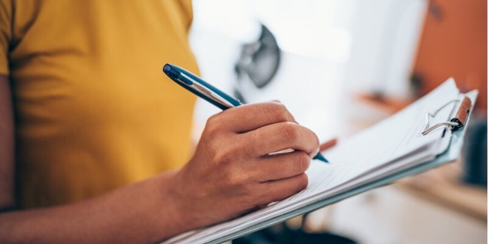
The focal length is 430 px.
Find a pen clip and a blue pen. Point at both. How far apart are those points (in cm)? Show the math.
Pen clip: pixel (205, 91), depth ~ 31.4 cm
Blue pen: pixel (207, 91), depth ~ 31.4 cm
Offset across the image ~ 0.1 cm
Depth offset = 31.4 - 31.4 = 0.0 cm
Distance = sqrt(offset across the image**2 + depth offset**2) = sqrt(0.1**2 + 0.0**2) = 0.1 cm
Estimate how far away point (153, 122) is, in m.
0.440
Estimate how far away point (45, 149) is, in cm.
39.8
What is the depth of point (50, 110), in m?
0.383
